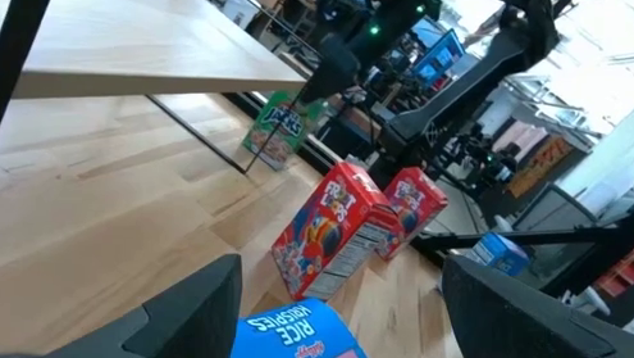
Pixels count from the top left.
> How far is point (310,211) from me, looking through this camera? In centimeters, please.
approx. 41.0 cm
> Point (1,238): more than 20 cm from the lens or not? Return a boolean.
true
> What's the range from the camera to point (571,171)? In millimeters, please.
approx. 4074 mm
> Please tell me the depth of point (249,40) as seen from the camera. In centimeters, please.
approx. 47.7 cm
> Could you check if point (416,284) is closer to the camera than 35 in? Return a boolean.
true
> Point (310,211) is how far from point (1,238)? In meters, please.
approx. 0.248 m
